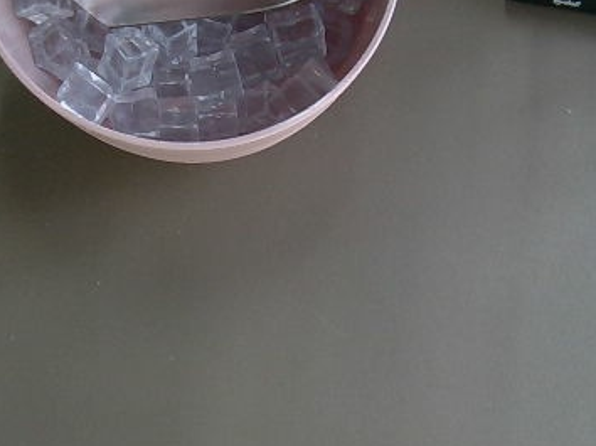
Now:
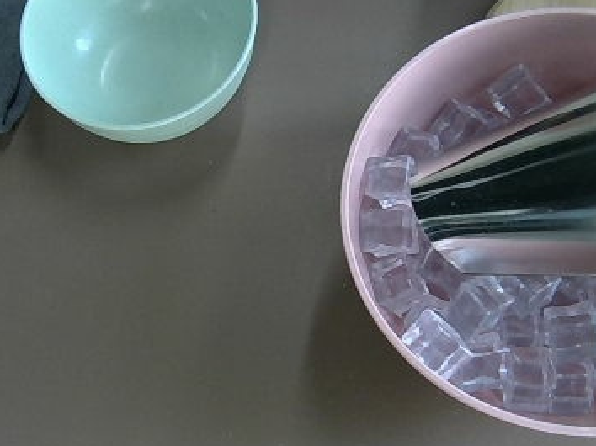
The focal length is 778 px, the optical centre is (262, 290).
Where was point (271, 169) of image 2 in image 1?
out of view
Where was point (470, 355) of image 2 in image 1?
[118, 103]
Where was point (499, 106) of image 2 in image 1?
out of view
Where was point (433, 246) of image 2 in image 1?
[80, 5]
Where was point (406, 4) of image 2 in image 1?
out of view
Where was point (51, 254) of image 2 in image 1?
out of view
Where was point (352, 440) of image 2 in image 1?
[45, 210]
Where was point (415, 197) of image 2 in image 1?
out of view
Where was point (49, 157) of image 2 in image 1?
out of view
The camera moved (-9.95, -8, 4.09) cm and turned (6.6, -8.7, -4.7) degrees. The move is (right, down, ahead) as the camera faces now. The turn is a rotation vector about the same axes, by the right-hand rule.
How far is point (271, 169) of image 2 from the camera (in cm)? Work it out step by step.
Match in image 1: out of view, so can't triangulate
Estimated depth ≈ 46.1 cm
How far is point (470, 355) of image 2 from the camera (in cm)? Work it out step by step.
Match in image 1: (118, 103)
Lens distortion: small
Without the rotation = (118, 103) rotated by (-6.6, 8.7, 4.7) degrees = (251, 192)
Shift in x = 251 - 470 = -219 px
Pixels from centre = 251 - 262 = -11 px
Depth = (focal length · move right - pixels from centre · move ahead) / shift = (778 · (-9.95) - (-11) · 4.09) / (-219) = (-7741.1 - (-44.99)) / (-219) = -7696.11 / (-219) = 35.1 cm
